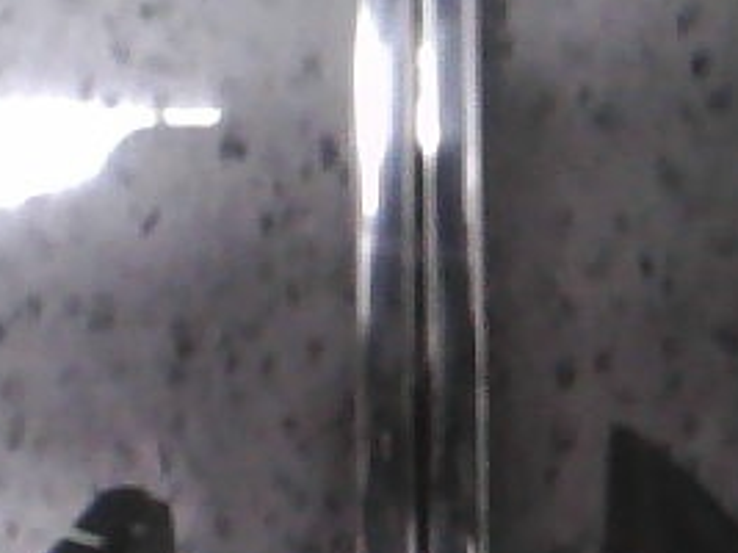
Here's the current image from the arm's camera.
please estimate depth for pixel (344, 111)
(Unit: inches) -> 4.9 inches
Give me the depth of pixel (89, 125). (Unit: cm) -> 12.6 centimeters
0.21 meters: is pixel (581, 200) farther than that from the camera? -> no
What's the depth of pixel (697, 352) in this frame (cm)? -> 13.3 centimeters
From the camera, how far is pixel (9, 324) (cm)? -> 13.1 centimeters
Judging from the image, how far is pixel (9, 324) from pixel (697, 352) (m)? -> 0.066 meters
